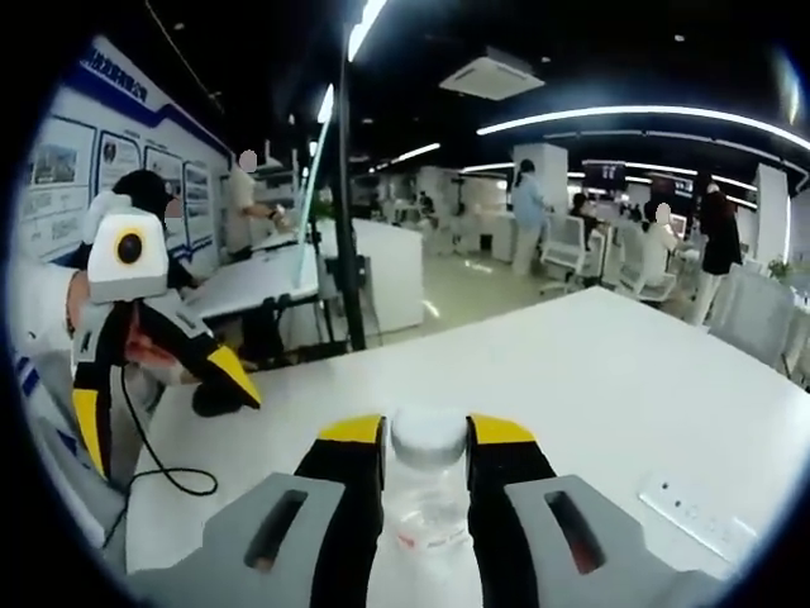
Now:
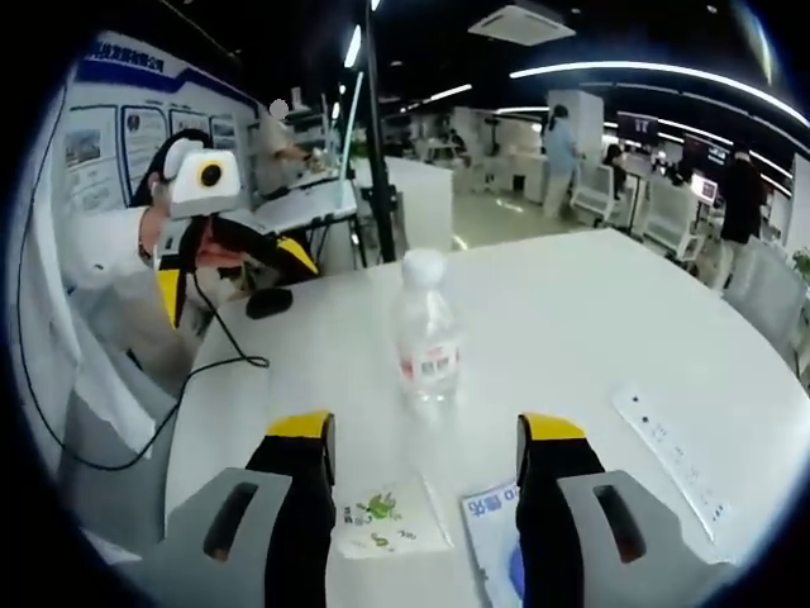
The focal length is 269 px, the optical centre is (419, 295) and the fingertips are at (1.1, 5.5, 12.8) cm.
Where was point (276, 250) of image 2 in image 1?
[205, 362]
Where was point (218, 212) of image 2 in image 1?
[143, 297]
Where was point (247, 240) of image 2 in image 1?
[175, 341]
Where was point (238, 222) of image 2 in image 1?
[165, 315]
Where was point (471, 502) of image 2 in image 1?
out of view
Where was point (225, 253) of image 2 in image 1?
[157, 350]
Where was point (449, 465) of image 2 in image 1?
out of view
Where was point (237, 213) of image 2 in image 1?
[166, 300]
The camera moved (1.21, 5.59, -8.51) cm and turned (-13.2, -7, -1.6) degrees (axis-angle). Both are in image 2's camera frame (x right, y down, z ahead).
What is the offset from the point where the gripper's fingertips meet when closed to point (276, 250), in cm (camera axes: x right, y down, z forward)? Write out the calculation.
In image 1: (205, 362)
Lens distortion: too large to triangulate
Depth by eye ≈ 21.7 cm
Right of the camera ≈ -13.0 cm
Down from the camera ≈ -4.1 cm
From the fingertips = (right, down, depth) - fingertips = (-13.0, -4.1, 21.7) - (1.1, 5.5, 12.8) = (-14.1, -9.6, 8.9) cm
If I closed now, would that point be between the fingertips? no
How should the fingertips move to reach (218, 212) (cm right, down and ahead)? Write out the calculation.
In image 1: (143, 297)
Lens distortion: too large to triangulate
Depth by eye ≈ 20.4 cm
Right of the camera ≈ -20.2 cm
Down from the camera ≈ -8.4 cm
From the fingertips = (right, down, depth) - fingertips = (-20.2, -8.4, 20.4) - (1.1, 5.5, 12.8) = (-21.3, -13.9, 7.6) cm
If I closed now, would that point be between the fingertips? no
